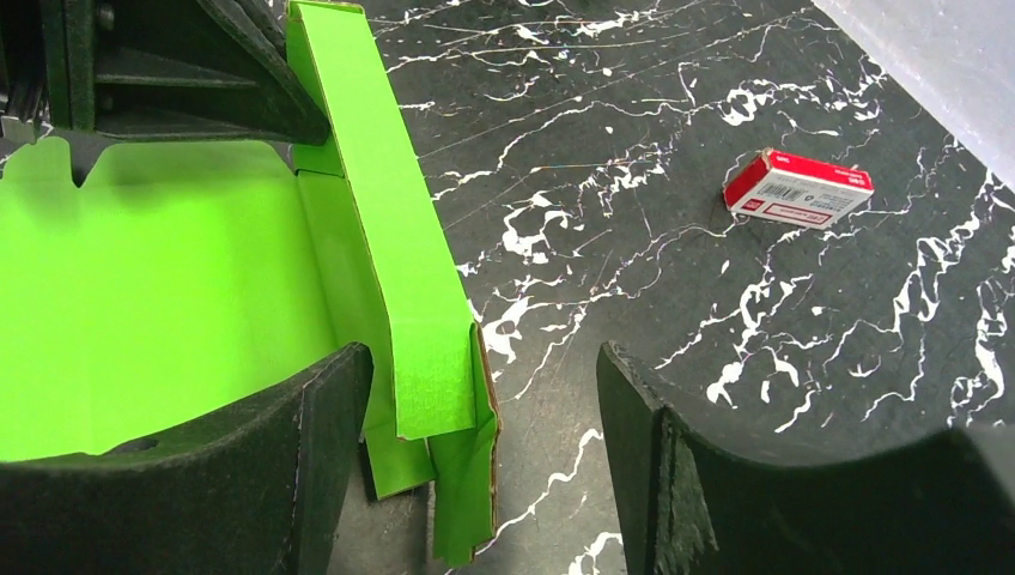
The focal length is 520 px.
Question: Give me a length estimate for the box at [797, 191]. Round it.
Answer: 7 centimeters

